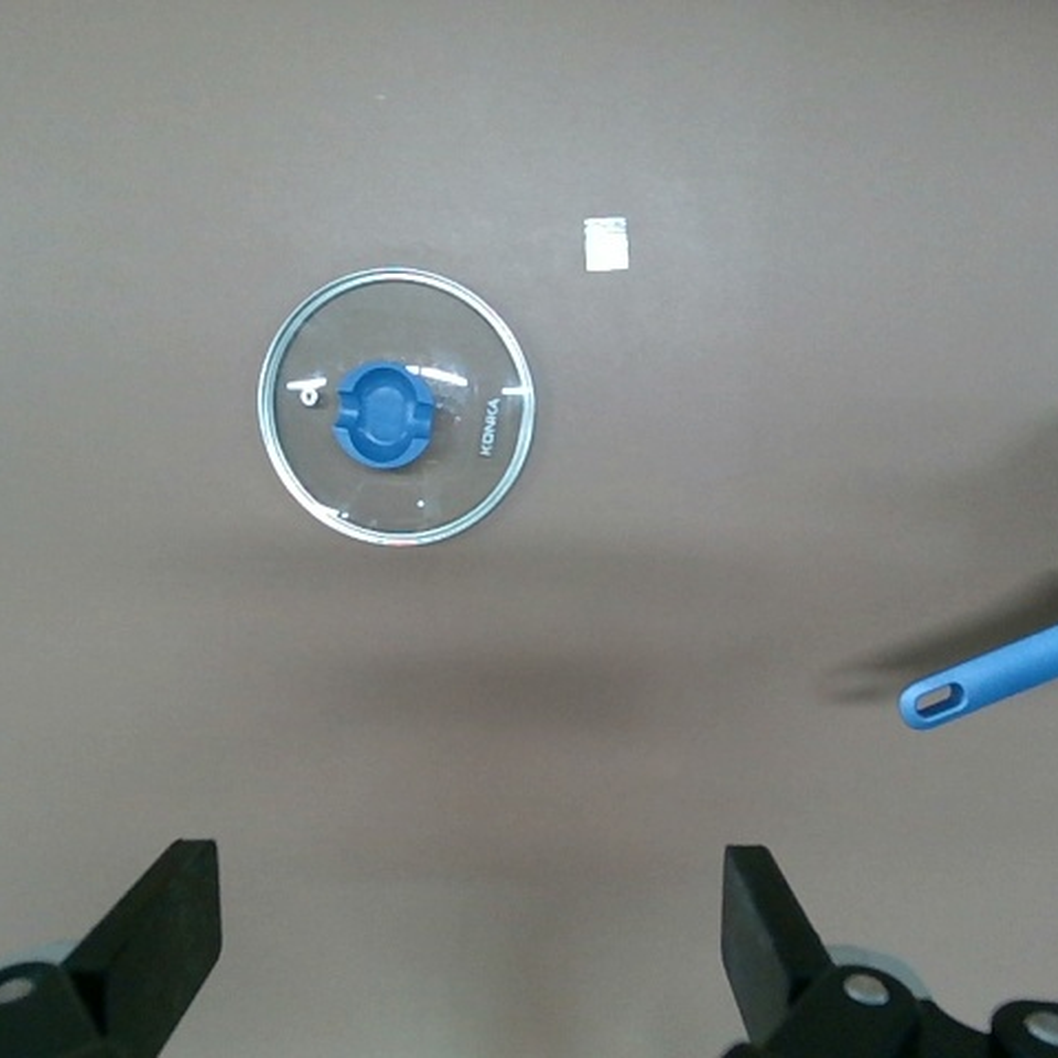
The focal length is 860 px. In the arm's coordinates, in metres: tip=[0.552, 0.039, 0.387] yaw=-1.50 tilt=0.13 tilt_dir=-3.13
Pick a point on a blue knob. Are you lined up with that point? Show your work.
Blue knob: at (382, 428)
Going straight down, the gripper lands at: (517, 501)
Gap right in the image ≈ -0.076 m
Gap up in the image ≈ 0.053 m
Image right, in the arm's axes = (cos(yaw), sin(yaw)) = (cos(-1.50), sin(-1.50)) = (0.071, -0.997)
Image up, in the arm's axes = (-sin(yaw), cos(yaw)) = (0.997, 0.071)
Move = gap right × image right + gap up × image up = -0.076 × (0.071, -0.997) + 0.053 × (0.997, 0.071) = (0.047, 0.080) m
Target = tip + move = (0.552, 0.039) + (0.047, 0.080) = (0.599, 0.119) m
Length of the move = √(0.047² + 0.080²) = 0.093 m
Lined up (within 0.02 m)? 0.093 ≥ 0.02, so no
